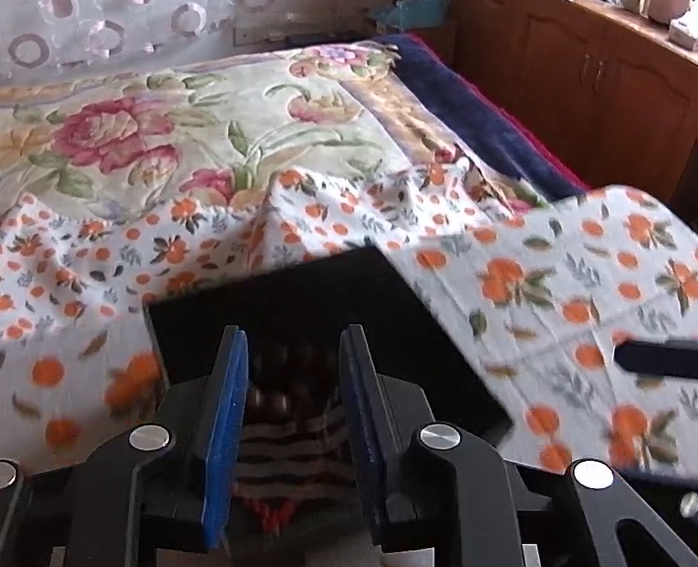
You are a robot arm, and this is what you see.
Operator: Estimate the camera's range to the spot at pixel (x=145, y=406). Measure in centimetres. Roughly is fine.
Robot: 25 centimetres
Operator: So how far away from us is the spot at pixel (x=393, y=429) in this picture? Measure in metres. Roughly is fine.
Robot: 0.09 metres
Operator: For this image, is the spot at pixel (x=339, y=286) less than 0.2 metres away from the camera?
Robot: No
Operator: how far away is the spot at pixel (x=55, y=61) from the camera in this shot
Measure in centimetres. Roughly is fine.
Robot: 158 centimetres
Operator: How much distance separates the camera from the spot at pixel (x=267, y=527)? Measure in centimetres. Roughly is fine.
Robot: 21 centimetres
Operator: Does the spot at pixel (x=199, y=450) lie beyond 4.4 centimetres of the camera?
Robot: Yes
